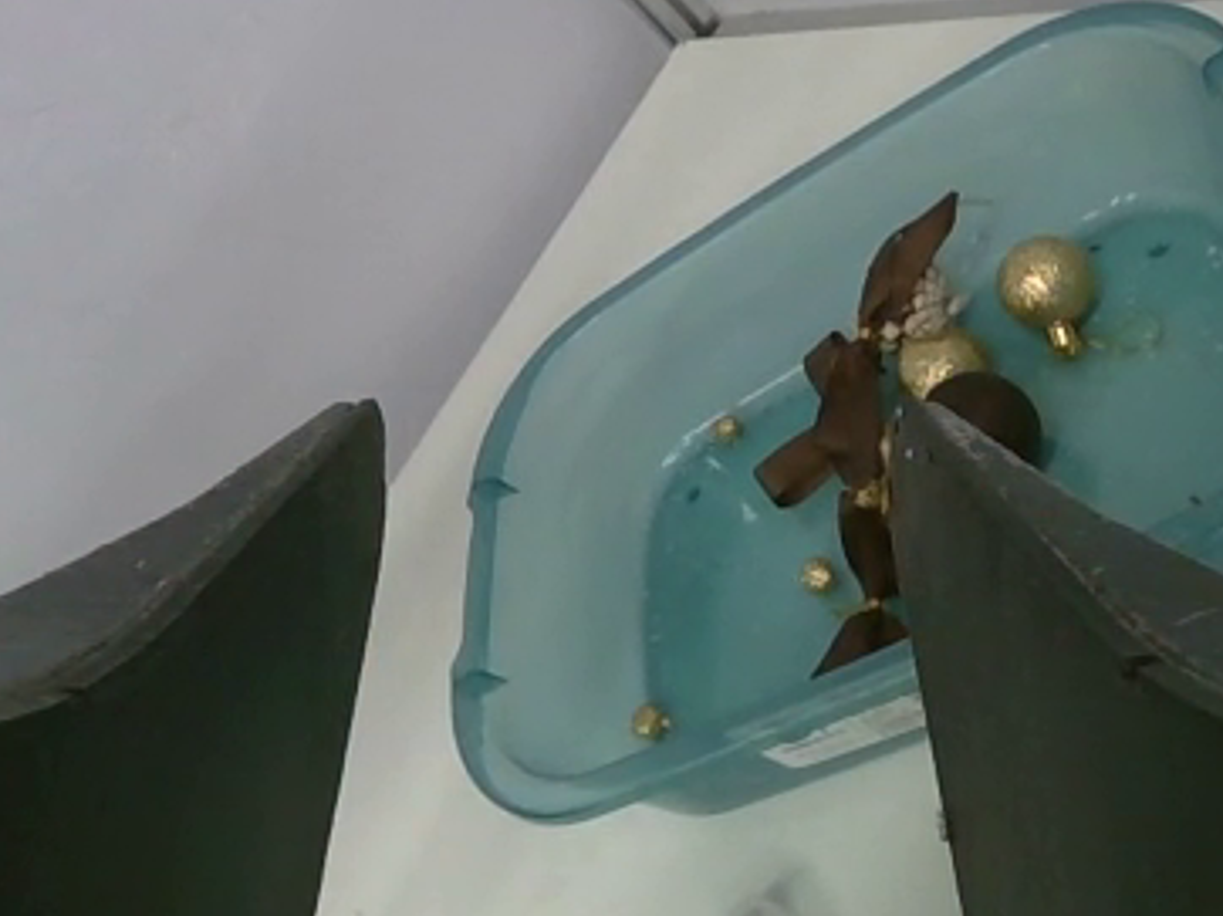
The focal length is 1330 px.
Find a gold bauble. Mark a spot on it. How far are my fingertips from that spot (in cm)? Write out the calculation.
Where the fingertips would meet: pixel (632, 431), depth ≈ 14.9 cm
Gold bauble: pixel (1045, 282), depth ≈ 51.6 cm
Forward = object depth − fingertip depth = 51.6 − 14.9 = 36.7 cm
Right of the fingertips ≈ 15.8 cm
Down from the fingertips ≈ -1.7 cm
Distance = √(forward² + right² + down²) = √(36.7² + 15.8² + (-1.7)²) = 40.0 cm
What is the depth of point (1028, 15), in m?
0.679
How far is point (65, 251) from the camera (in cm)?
73.0
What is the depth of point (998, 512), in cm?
10.6
